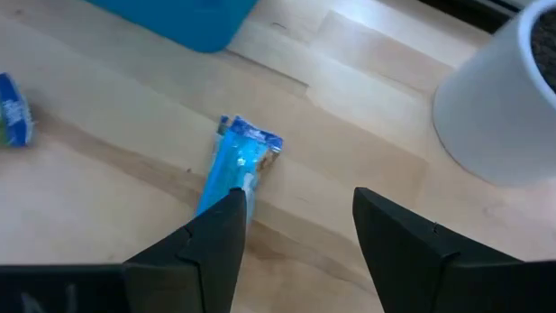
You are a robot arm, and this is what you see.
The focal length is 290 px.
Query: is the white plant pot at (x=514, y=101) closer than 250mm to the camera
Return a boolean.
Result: True
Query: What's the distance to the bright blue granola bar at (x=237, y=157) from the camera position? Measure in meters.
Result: 0.166m.
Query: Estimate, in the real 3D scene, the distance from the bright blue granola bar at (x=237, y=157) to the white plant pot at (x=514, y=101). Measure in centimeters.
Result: 15.0cm.
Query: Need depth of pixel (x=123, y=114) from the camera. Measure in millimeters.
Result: 188mm.
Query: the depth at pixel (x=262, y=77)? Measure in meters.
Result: 0.208m.
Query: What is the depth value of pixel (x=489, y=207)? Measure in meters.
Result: 0.194m.
